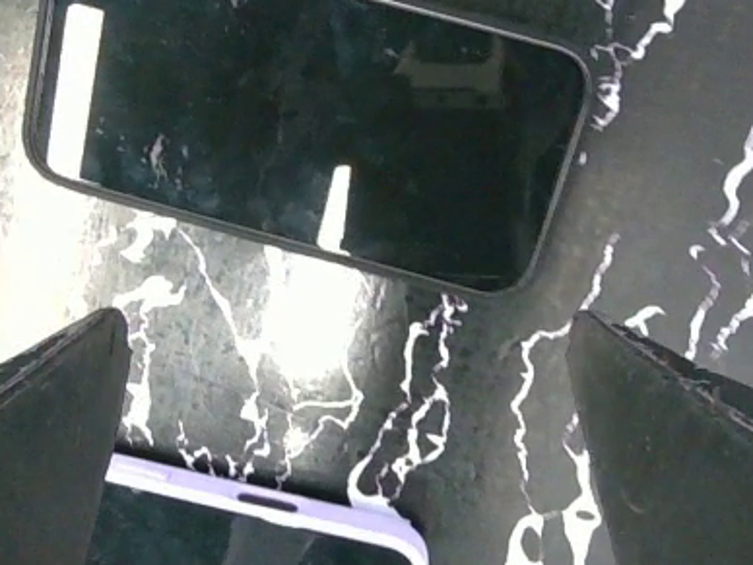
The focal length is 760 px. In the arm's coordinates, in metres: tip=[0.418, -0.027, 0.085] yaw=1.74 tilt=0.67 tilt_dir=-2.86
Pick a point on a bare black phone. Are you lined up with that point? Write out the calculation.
Bare black phone: pixel (309, 131)
Spot straight below the gripper: (370, 246)
Error right in the picture ≈ -0.016 m
Error up in the picture ≈ 0.032 m
Picture right, in the arm's axes = (cos(yaw), sin(yaw)) = (cos(1.74), sin(1.74)) = (-0.168, 0.986)
Picture up, in the arm's axes = (-sin(yaw), cos(yaw)) = (-0.986, -0.168)
Move = error right × picture right + error up × picture up = -0.016 × (-0.168, 0.986) + 0.032 × (-0.986, -0.168) = (-0.029, -0.021) m
New position = tip + move = (0.418, -0.027) + (-0.029, -0.021) = (0.389, -0.048) m
Distance to move = √((-0.029)² + (-0.021)²) = 0.036 m
Lined up (within 0.02 m)? 0.036 ≥ 0.02, so no
